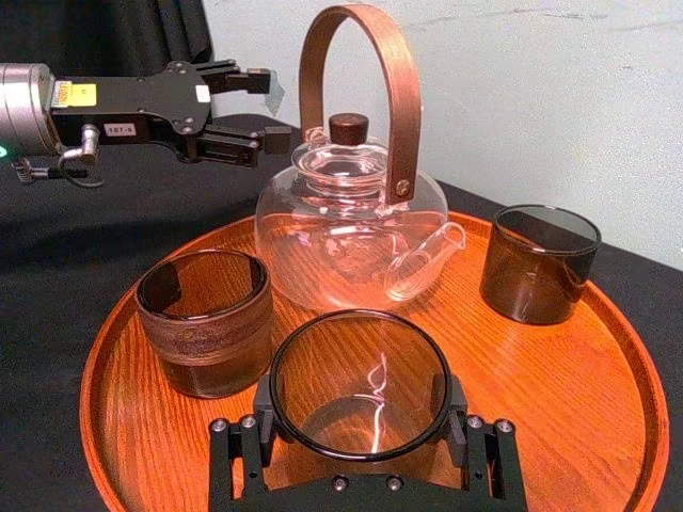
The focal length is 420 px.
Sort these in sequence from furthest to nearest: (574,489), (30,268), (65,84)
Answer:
(30,268)
(65,84)
(574,489)

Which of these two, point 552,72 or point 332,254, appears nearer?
point 332,254

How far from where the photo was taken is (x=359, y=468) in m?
0.15

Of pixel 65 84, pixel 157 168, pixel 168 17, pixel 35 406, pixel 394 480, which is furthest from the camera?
pixel 168 17

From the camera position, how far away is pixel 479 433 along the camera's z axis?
5.87 inches

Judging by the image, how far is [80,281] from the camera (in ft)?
1.13

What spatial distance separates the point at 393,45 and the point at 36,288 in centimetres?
32.6

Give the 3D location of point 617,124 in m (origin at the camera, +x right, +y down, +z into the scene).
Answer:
(0.232, -0.118, 0.353)

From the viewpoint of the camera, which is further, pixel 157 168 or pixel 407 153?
pixel 157 168

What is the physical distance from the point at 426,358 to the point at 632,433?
0.411 feet

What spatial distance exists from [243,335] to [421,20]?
1.393ft

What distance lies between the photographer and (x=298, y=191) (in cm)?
28.0

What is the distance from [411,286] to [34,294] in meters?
0.29

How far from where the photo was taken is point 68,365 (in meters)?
0.26

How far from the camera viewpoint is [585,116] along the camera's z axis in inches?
14.63

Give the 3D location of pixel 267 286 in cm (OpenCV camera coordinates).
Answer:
(-4.1, 1.3, 22.8)

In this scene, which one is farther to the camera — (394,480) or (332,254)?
(332,254)

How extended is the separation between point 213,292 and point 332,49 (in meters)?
0.47

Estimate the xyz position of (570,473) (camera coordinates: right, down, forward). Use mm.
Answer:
(108, 100, 197)

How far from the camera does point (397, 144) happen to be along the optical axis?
0.765 feet

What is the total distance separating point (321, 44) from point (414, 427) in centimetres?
24.7

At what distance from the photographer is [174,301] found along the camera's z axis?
0.25m

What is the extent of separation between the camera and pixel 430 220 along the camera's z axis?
0.902 feet
